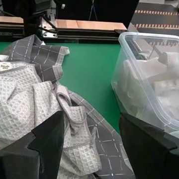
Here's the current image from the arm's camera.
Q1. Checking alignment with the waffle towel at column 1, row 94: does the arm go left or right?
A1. left

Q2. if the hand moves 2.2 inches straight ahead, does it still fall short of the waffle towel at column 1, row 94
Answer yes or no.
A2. Yes.

